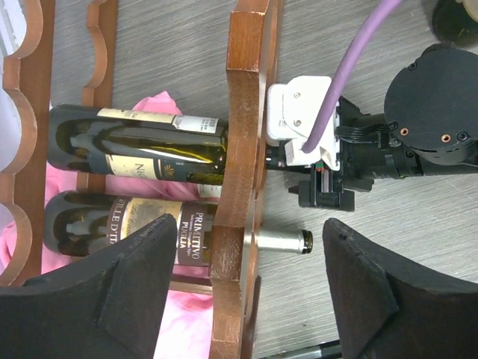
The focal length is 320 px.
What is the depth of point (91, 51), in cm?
41.4
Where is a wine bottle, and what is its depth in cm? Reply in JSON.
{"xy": [107, 141], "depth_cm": 33.2}
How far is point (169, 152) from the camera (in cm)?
33.0
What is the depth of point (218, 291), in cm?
16.3
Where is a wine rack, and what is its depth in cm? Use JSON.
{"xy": [233, 282], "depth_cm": 15.2}
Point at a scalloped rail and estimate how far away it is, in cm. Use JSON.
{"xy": [28, 63], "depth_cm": 27.1}
